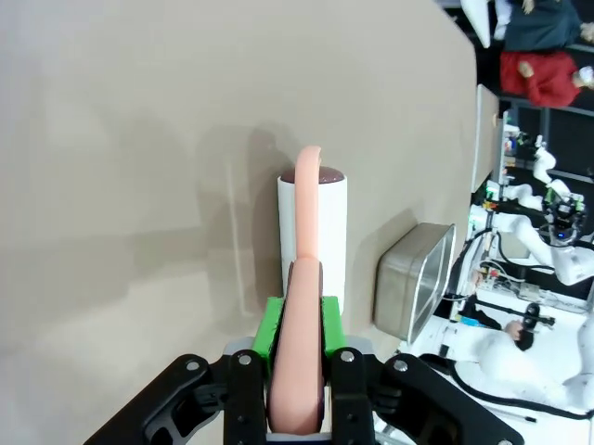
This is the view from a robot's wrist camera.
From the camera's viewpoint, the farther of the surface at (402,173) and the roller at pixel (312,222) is the surface at (402,173).
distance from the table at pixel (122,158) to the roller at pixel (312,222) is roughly 10 cm
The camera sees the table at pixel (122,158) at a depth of 14 cm.
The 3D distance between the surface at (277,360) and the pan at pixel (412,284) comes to 28 cm.
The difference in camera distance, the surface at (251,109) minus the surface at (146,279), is 3 cm.
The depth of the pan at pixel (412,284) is 36 cm.
